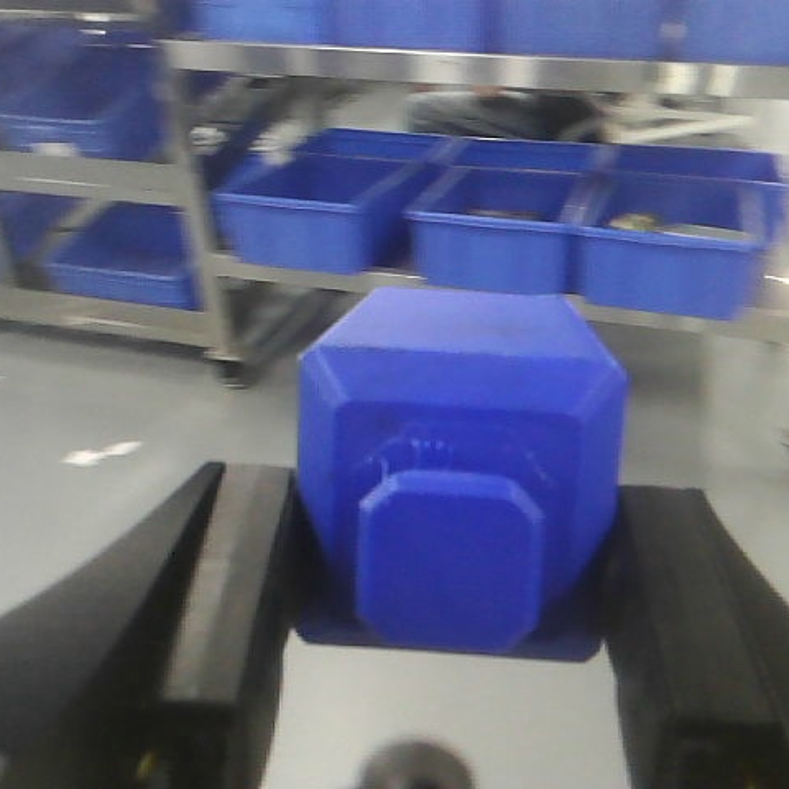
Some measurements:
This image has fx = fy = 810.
Find the true width of the tapered blue block.
1) 4cm 2) 7cm 3) 3cm 4) 2cm
1)
What's the depth to the tapered blue block?
1) 10cm 2) 6cm
1)
